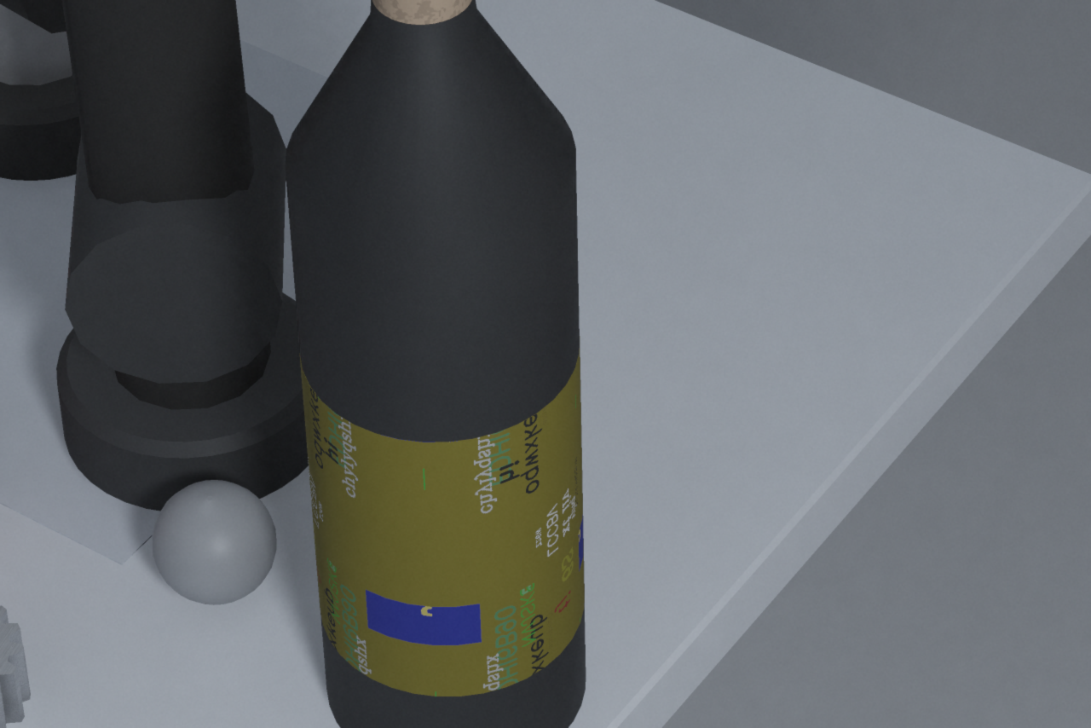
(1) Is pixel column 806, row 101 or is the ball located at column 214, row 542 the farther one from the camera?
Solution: pixel column 806, row 101
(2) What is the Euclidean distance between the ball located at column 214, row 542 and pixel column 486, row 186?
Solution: 0.8 ft
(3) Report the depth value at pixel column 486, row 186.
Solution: 4.1 ft
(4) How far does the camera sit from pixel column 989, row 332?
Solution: 5.3 ft
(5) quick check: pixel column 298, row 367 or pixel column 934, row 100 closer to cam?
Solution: pixel column 298, row 367
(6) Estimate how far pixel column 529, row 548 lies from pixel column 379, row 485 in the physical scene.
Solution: 0.2 ft
